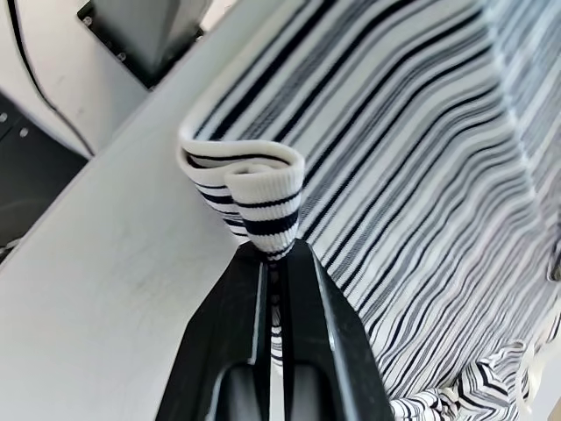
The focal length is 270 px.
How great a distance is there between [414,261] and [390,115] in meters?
0.084

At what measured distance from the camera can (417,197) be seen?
13.6 centimetres

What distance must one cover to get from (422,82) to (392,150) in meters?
0.029

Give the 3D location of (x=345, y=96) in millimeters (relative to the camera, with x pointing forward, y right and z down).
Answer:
(103, 26, -50)

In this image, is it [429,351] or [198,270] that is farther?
[429,351]

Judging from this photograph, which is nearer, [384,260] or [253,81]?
[253,81]

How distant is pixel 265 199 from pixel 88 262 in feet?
0.256

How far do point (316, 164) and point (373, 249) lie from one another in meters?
0.057

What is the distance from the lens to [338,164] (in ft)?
0.365

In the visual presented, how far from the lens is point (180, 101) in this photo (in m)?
0.084

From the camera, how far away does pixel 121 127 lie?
3.30 inches

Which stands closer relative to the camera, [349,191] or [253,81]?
[253,81]

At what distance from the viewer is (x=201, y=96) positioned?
0.280ft

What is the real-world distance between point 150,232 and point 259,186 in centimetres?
5.9

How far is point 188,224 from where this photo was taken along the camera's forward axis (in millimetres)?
103

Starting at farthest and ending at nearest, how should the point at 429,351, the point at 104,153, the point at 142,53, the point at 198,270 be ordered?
the point at 142,53 → the point at 429,351 → the point at 198,270 → the point at 104,153

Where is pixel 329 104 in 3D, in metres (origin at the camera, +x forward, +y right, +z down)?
(0.102, 0.019, -0.047)

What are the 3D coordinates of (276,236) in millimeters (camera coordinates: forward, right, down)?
(71, -1, 3)

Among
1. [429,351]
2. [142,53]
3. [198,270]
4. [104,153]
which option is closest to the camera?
[104,153]

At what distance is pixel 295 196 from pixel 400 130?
0.078m

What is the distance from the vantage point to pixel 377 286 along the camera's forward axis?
0.146 m

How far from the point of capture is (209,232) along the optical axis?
0.108 metres

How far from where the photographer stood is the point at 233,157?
0.079 metres
